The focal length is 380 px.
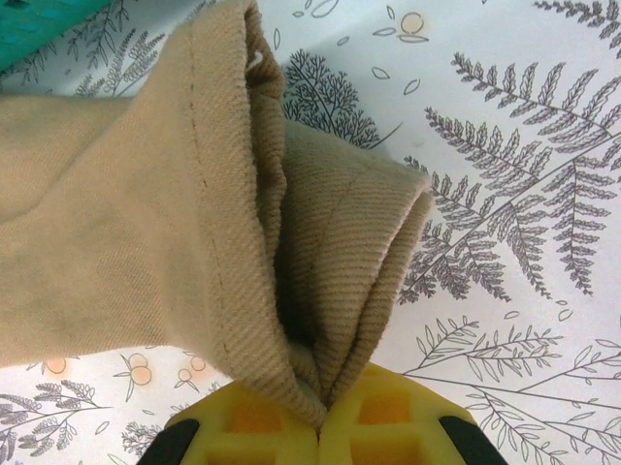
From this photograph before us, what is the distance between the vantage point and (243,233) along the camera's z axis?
0.080 m

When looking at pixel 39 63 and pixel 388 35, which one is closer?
pixel 388 35

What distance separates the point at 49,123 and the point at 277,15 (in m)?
0.103

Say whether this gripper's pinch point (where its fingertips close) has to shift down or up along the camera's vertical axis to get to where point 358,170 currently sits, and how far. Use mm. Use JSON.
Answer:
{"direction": "up", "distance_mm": 52}

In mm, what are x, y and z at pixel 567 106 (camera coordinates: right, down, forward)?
(83, -41, 123)

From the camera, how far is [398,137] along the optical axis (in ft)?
0.446

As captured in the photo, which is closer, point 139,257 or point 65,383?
point 139,257

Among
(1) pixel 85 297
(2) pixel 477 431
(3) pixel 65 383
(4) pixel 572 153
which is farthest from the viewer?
(3) pixel 65 383

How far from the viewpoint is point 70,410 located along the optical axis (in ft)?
0.600

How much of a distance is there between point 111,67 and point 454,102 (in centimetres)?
14.0

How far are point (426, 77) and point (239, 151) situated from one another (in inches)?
3.30

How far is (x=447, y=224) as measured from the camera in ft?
0.443

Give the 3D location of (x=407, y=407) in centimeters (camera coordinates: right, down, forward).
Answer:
(1.7, 3.2, 6.9)

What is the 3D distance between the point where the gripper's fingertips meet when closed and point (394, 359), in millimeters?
60

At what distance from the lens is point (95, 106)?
0.498ft

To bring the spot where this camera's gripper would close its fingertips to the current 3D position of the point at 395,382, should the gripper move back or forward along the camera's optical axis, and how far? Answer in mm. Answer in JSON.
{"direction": "back", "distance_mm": 18}

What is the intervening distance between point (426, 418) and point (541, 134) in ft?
0.348

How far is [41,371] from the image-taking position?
0.606 ft

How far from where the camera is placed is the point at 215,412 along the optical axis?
6.7 cm

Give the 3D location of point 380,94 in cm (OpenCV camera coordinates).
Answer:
(2.4, -5.0, 13.6)

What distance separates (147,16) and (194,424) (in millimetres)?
158

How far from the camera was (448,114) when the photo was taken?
5.17 inches

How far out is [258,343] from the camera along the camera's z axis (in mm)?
74

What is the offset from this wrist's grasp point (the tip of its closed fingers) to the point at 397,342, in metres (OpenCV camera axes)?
(0.031, 0.006, 0.050)

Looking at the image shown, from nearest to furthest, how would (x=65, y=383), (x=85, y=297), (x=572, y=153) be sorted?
(x=572, y=153) < (x=85, y=297) < (x=65, y=383)

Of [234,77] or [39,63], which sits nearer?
[234,77]

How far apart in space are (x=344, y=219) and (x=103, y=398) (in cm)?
16.0
